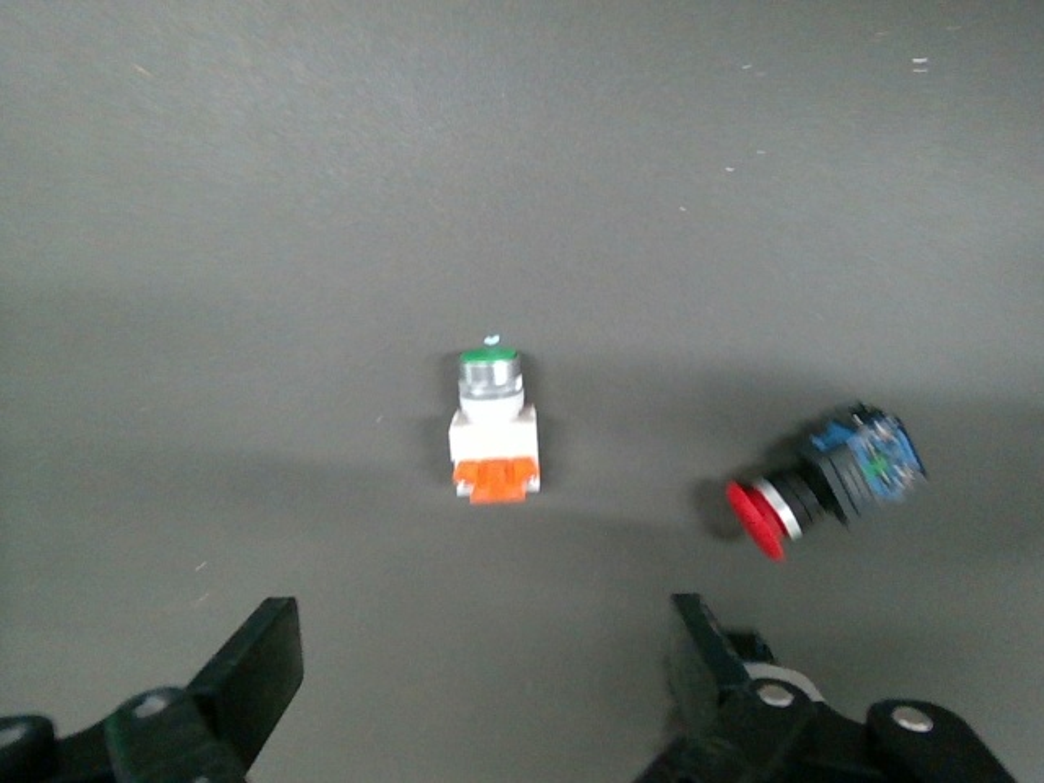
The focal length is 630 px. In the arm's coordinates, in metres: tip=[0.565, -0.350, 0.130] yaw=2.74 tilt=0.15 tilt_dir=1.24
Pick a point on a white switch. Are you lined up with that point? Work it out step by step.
White switch: at (495, 439)
Going straight down, the gripper lands at: (499, 485)
Error right in the image ≈ -0.001 m
Error up in the image ≈ 0.020 m
Image right, in the arm's axes = (cos(yaw), sin(yaw)) = (cos(2.74), sin(2.74)) = (-0.920, 0.391)
Image up, in the arm's axes = (-sin(yaw), cos(yaw)) = (-0.391, -0.920)
Move = error right · image right + error up · image up = -0.001 · (-0.920, 0.391) + 0.020 · (-0.391, -0.920) = (-0.007, -0.019) m
Target = tip + move = (0.565, -0.350) + (-0.007, -0.019) = (0.558, -0.369) m
Length of the move = √((-0.007)² + (-0.019)²) = 0.02025 m
Lined up (within 0.02 m)? 0.02025 ≥ 0.02, so no
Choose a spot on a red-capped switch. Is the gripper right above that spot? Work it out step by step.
Red-capped switch: at (829, 480)
Going straight down, the gripper lands at: (499, 485)
Error right in the image ≈ 0.142 m
Error up in the image ≈ -0.001 m
Image right, in the arm's axes = (cos(yaw), sin(yaw)) = (cos(2.74), sin(2.74)) = (-0.920, 0.391)
Image up, in the arm's axes = (-sin(yaw), cos(yaw)) = (-0.391, -0.920)
Move = error right · image right + error up · image up = 0.142 · (-0.920, 0.391) + (-0.001) · (-0.391, -0.920) = (-0.130, 0.056) m
Target = tip + move = (0.565, -0.350) + (-0.130, 0.056) = (0.435, -0.294) m
Length of the move = √((-0.130)² + 0.056²) = 0.142 m
Lined up (within 0.02 m)? 0.142 ≥ 0.02, so no
